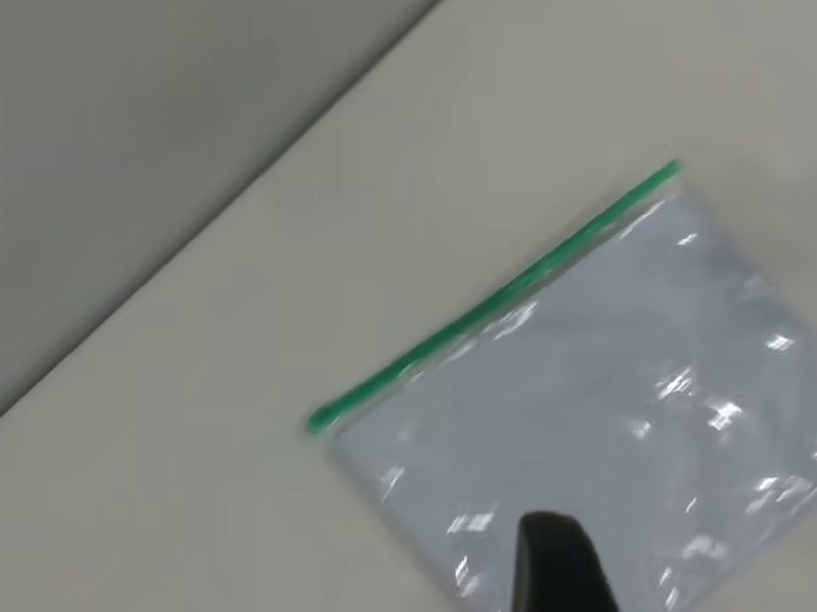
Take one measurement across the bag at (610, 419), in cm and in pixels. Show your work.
Physical span ~ 28.0 cm
Endpoints: (432, 569), (770, 287)
Apparent span = sqrt((770 - 432)**2 + (569 - 287)**2) = 440 px
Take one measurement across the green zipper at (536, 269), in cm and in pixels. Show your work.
Physical span ~ 29.7 cm
Endpoints: (307, 431), (680, 169)
Apparent span = sqrt((680 - 307)**2 + (431 - 169)**2) = 456 px
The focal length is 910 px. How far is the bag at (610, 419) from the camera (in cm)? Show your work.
Depth = focal length * physical span / apparent span = 910 * 28.0 / 440 = 57.9 cm
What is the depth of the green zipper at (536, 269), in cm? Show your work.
Depth = focal length * physical span / apparent span = 910 * 29.7 / 456 = 59.3 cm
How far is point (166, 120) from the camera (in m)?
0.491
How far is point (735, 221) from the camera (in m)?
0.596
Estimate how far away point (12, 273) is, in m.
0.488
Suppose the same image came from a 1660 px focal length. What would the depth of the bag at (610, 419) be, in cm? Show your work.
Depth = focal length * physical span / apparent span = 1660 * 28.0 / 440 = 105.6 cm
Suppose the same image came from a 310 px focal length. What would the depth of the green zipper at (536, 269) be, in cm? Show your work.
Depth = focal length * physical span / apparent span = 310 * 29.7 / 456 = 20.2 cm
